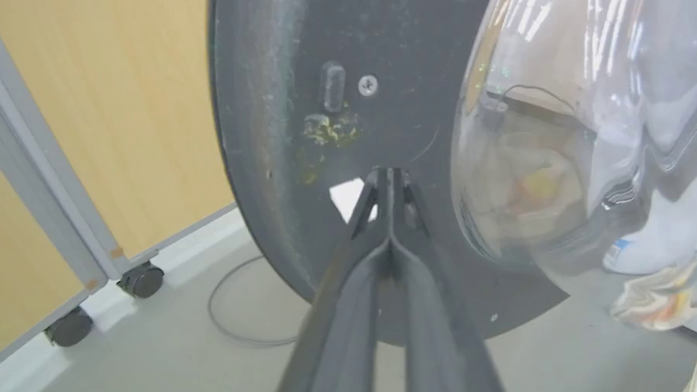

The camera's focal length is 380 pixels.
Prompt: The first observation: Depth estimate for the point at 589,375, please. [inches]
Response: 20.9

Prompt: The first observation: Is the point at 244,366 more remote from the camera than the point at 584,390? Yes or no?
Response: yes

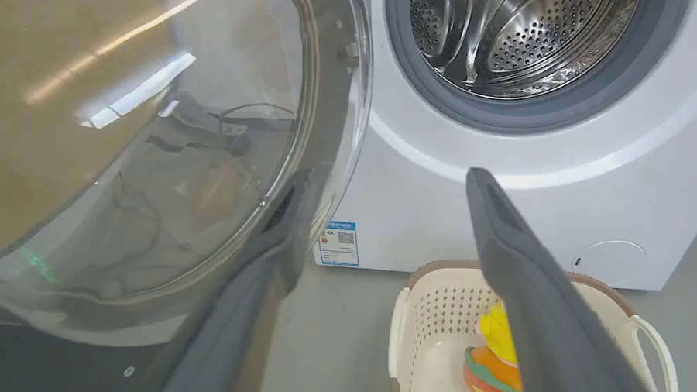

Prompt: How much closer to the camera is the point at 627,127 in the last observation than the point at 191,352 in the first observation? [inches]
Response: 9.6

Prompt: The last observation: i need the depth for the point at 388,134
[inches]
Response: 20.4

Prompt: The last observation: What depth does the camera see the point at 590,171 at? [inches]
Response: 18.9

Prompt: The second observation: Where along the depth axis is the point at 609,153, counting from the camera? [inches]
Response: 18.4

